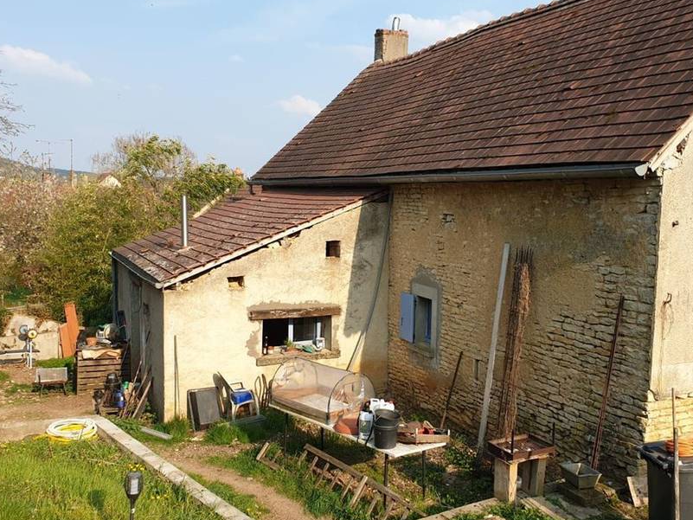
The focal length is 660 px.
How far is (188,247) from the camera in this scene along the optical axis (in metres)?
13.2

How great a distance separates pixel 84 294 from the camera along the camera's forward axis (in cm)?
2140

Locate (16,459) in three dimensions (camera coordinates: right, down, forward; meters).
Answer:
(-4.08, 2.46, 8.26)

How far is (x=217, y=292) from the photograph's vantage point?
473 inches

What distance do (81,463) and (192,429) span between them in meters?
3.32

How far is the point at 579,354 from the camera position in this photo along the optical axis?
8865 mm

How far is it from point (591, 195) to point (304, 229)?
564 cm

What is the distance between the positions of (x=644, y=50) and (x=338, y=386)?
21.9 feet

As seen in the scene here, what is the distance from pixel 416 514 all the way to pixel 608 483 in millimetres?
2482

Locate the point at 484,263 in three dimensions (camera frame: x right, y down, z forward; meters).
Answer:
(2.24, 0.06, 10.68)

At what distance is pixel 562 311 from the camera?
361 inches

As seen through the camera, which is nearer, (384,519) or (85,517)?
(85,517)

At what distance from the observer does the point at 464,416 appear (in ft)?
36.7

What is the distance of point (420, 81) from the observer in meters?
16.2

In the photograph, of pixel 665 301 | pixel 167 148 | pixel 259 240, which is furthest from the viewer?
pixel 167 148

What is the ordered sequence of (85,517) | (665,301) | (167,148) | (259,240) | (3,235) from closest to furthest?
1. (85,517)
2. (665,301)
3. (259,240)
4. (3,235)
5. (167,148)

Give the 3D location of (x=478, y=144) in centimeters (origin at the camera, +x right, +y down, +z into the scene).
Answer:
(221, -193, 1099)

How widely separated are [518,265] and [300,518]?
465 centimetres

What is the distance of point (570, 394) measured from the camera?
29.6 feet

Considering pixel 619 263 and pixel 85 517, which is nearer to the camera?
pixel 85 517

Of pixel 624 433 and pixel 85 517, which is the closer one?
pixel 85 517

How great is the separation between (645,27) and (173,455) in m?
10.0

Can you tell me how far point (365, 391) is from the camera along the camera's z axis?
989 centimetres
